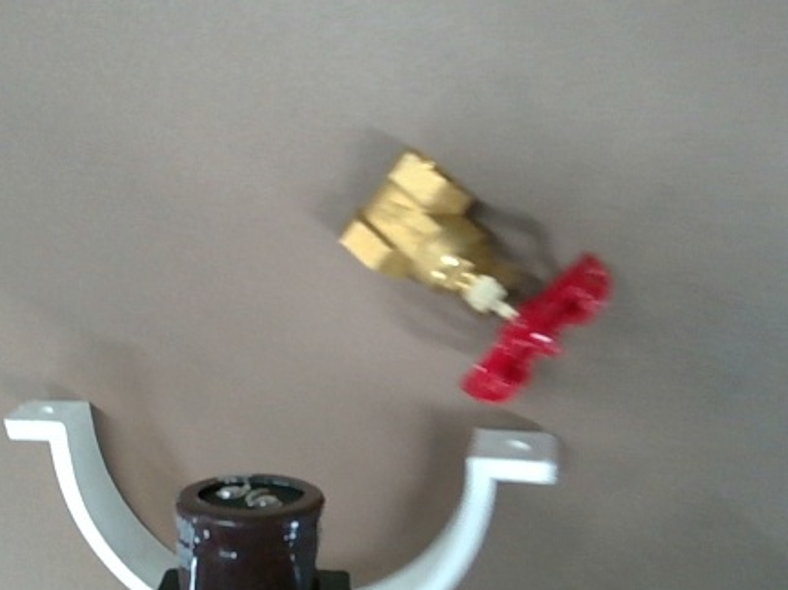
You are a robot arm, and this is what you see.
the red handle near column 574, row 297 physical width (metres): 0.015
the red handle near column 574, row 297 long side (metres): 0.050
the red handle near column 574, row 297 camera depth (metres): 0.186
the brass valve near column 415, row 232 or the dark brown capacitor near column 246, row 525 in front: dark brown capacitor
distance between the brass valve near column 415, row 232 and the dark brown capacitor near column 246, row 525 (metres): 0.110
